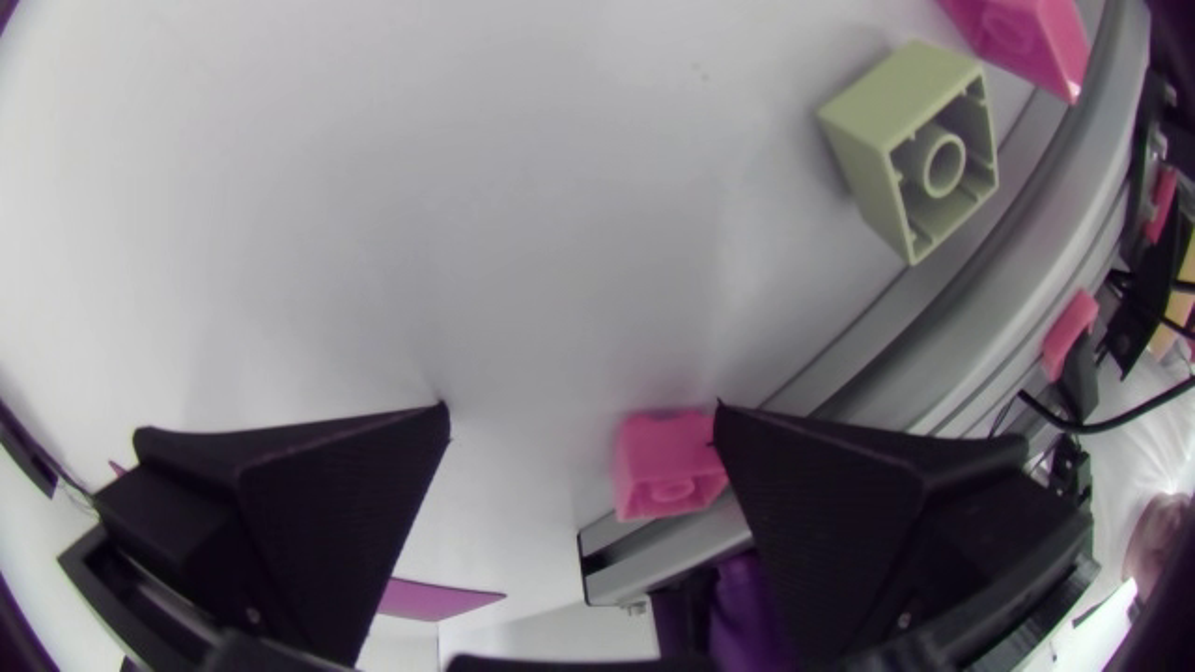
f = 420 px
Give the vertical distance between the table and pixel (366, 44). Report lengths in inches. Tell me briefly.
It's 0.0in up.
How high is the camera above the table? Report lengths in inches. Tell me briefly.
It's 2.9in up.
